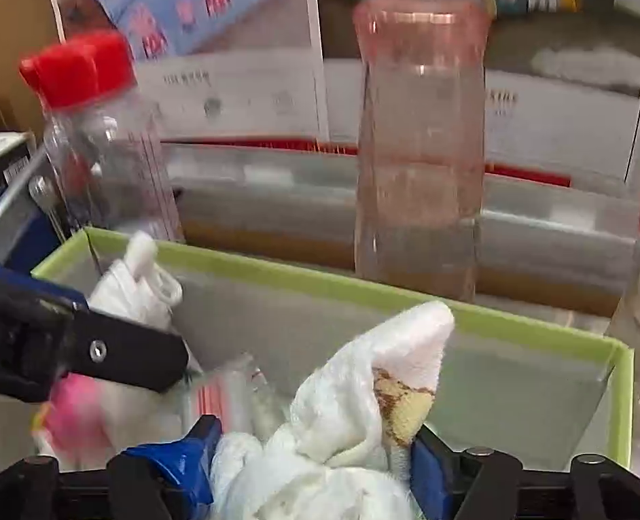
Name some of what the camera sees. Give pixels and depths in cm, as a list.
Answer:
- white towel (346, 445): 10.7 cm

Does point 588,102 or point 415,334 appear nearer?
point 415,334

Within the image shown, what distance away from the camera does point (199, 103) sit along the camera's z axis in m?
0.331

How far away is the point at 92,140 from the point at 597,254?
267mm

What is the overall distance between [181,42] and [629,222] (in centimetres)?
28.8

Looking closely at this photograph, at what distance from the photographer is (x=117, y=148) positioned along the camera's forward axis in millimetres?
249

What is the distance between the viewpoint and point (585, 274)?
0.240 m

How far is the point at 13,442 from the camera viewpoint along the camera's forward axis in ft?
0.727

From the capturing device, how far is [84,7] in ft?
1.003

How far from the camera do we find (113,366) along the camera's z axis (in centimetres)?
12.6

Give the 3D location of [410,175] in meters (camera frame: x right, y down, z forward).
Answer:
(0.036, -0.034, 0.199)

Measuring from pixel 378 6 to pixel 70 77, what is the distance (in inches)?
6.00

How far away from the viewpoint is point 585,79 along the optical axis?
248 mm

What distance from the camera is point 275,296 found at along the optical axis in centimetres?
22.2

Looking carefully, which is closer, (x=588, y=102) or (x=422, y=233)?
(x=422, y=233)

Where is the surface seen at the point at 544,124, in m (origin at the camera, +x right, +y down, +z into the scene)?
(0.132, -0.082, 0.272)

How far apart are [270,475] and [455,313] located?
11.0cm
